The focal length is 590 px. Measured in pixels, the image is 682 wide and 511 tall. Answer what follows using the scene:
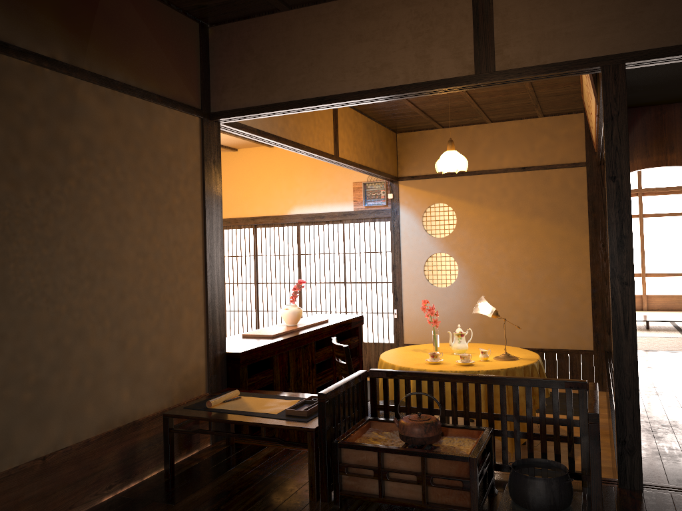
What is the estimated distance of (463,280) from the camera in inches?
274

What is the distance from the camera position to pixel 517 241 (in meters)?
6.73

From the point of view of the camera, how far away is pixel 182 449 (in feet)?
11.0

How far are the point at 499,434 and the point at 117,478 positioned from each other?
190 centimetres

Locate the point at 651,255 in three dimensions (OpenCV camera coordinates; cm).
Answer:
(720, 39, 1368)

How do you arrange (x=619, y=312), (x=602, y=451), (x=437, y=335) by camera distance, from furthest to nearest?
(x=437, y=335) → (x=602, y=451) → (x=619, y=312)

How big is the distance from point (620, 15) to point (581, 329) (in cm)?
438

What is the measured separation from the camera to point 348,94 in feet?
11.0

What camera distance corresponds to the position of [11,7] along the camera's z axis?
8.08 feet

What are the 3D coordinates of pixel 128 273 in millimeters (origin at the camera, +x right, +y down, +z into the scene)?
(-1091, 178, 3026)

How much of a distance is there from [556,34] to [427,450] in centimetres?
208

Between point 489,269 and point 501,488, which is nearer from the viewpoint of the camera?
point 501,488

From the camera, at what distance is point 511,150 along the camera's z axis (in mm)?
6761

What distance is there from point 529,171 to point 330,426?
4759 millimetres

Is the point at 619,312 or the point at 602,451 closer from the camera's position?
the point at 619,312

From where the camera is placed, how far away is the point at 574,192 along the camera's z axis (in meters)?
6.49

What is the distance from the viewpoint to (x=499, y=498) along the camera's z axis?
270cm

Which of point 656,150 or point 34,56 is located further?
point 656,150

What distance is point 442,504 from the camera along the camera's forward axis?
247cm

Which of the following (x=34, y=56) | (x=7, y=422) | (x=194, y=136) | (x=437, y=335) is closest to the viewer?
(x=7, y=422)

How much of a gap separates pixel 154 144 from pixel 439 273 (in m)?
6.80

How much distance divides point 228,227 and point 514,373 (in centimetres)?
498

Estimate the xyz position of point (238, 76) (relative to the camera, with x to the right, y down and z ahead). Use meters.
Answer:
(-0.63, -1.00, 3.64)
